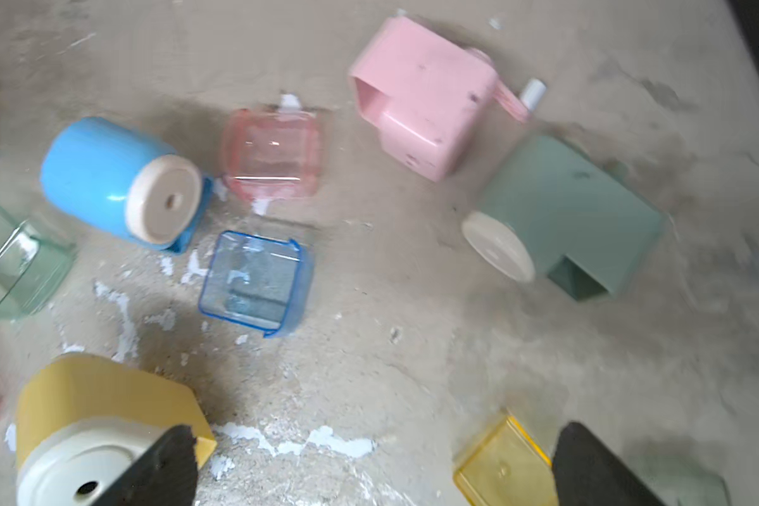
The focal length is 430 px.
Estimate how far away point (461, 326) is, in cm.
26.7
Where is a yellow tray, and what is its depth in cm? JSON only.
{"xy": [503, 484], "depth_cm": 24.2}
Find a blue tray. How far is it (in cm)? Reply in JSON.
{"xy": [256, 280], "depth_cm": 28.8}
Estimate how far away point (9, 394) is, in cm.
28.5
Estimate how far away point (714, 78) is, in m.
0.293
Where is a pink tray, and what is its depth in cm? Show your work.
Position in the image: (272, 152)
Opposite edges: (221, 155), (319, 155)
Apparent size = 319 - 221 = 98 px
Actual size ~ 7.4 cm
Distance = focal length * actual size / apparent size = 430 * 7.4 / 98 = 32.5 cm
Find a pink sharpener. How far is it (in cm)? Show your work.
Position in the image: (424, 97)
Opposite edges: (380, 29), (466, 144)
Apparent size = sqrt((466 - 380)**2 + (144 - 29)**2) = 144 px
Actual size ~ 8.6 cm
Distance = focal length * actual size / apparent size = 430 * 8.6 / 144 = 25.7 cm
